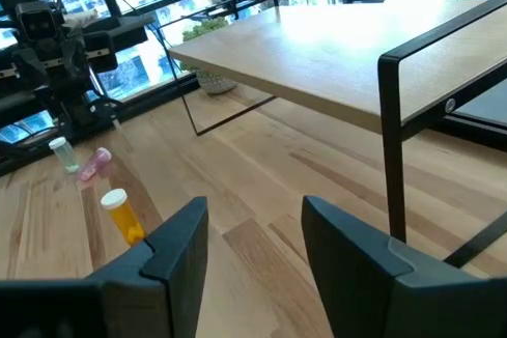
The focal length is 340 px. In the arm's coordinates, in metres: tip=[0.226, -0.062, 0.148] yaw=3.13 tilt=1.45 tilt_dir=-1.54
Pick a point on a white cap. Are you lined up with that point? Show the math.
White cap: at (114, 198)
Spot straight below the gripper: below the image
Gap right in the image ≈ -0.162 m
Gap up in the image ≈ 0.194 m
Image right, in the arm's axes = (cos(yaw), sin(yaw)) = (cos(3.13), sin(3.13)) = (-1.000, 0.012)
Image up, in the arm's axes = (-sin(yaw), cos(yaw)) = (-0.012, -1.000)
Move = gap right · image right + gap up · image up = -0.162 · (-1.000, 0.012) + 0.194 · (-0.012, -1.000) = (0.160, -0.196) m
Target = tip + move = (0.226, -0.062) + (0.160, -0.196) = (0.386, -0.258) m
Length of the move = √(0.160² + (-0.196)²) = 0.253 m
Lined up (within 0.02 m)? 0.253 ≥ 0.02, so no
